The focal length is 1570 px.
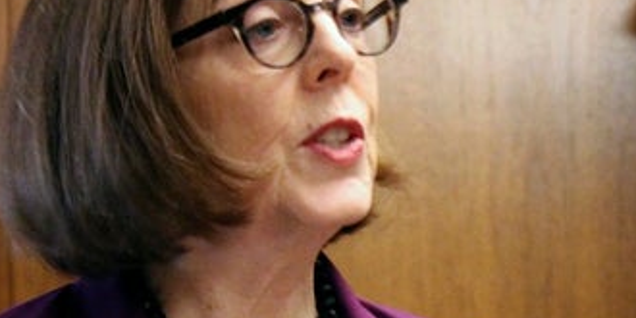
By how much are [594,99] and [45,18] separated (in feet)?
6.10

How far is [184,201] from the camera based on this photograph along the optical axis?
1.44m

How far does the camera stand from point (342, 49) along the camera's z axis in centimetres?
148

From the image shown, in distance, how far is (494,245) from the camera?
3175 millimetres

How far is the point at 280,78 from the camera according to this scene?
147 centimetres

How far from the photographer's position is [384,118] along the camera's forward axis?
318 cm

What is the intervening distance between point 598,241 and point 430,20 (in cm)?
57

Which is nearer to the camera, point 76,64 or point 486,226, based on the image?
point 76,64

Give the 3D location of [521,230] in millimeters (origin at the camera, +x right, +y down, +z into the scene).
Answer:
(414, 145, 3182)

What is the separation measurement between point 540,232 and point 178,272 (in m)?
1.73

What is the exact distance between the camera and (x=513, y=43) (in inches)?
126

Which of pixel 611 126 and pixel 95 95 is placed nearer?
pixel 95 95

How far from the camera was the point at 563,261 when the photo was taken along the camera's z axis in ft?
10.4

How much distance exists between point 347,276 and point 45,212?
1719 millimetres

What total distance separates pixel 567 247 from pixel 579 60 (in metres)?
0.38

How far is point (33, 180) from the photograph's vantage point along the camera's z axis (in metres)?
1.51

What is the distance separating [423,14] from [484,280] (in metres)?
0.56

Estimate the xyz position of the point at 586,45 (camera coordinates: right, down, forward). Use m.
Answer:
(0.55, -0.23, 3.20)

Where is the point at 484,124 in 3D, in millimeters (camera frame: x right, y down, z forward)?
(340, -71, 3194)

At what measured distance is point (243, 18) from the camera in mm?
1475

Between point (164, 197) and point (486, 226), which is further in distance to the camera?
point (486, 226)
